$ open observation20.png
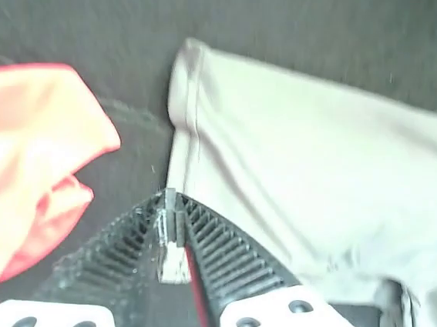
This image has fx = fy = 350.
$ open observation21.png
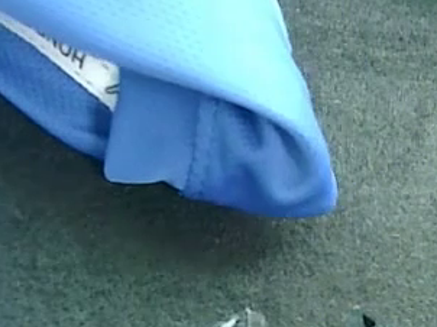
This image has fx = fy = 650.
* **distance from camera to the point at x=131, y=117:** 5.1 inches
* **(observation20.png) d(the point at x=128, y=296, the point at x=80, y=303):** 0.4 inches
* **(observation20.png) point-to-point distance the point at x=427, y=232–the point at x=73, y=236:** 9.9 inches
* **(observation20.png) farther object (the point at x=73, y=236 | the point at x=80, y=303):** The point at x=73, y=236
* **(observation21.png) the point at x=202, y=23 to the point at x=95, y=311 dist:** 2.5 inches
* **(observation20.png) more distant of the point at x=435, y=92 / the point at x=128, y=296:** The point at x=435, y=92
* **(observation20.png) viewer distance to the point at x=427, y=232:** 9.8 inches
